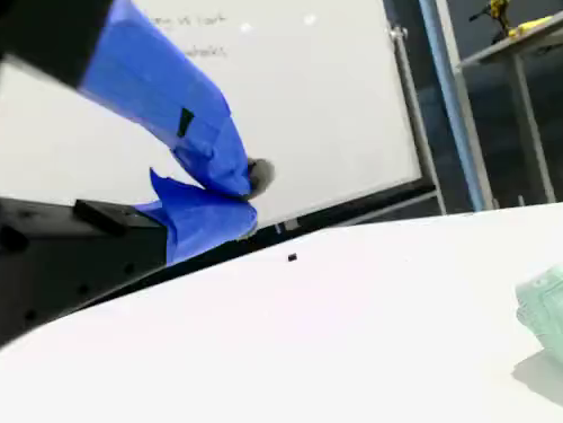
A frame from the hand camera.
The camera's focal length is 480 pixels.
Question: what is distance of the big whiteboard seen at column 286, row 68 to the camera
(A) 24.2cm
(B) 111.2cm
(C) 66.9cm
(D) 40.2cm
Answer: B

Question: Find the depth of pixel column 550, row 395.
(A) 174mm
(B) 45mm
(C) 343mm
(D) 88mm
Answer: A

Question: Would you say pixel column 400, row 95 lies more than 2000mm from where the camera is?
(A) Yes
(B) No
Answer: B

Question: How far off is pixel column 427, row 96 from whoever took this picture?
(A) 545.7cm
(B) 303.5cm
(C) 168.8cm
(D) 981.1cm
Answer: C

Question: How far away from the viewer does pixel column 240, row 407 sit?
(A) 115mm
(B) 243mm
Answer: B

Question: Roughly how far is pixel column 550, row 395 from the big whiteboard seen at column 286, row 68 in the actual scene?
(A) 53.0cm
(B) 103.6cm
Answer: B

